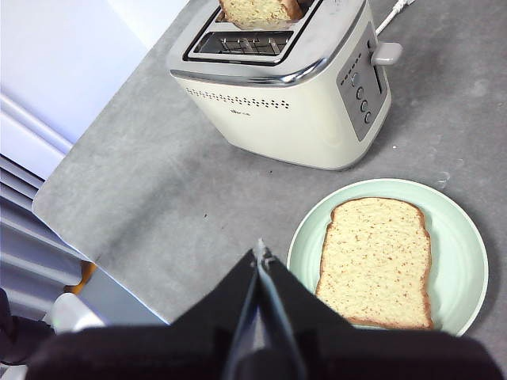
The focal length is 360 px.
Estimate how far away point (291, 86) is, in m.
0.358
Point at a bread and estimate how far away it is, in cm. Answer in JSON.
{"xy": [375, 260], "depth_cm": 38.2}
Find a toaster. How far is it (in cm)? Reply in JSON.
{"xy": [296, 93], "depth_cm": 36.4}
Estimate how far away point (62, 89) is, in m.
1.307
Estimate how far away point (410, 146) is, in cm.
46.2
